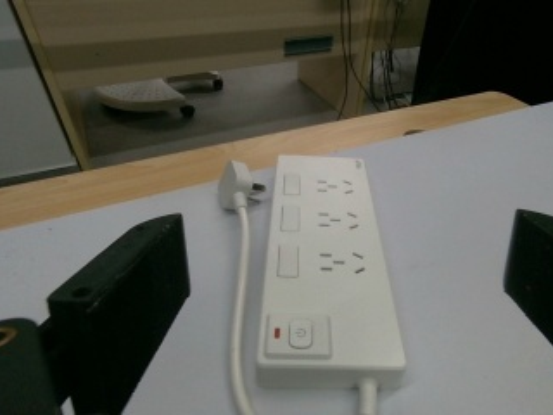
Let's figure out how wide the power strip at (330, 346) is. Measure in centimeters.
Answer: 8
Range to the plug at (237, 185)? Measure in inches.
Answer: 13
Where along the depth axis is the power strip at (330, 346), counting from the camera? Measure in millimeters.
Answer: 216
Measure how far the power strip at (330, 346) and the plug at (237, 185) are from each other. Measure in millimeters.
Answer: 160
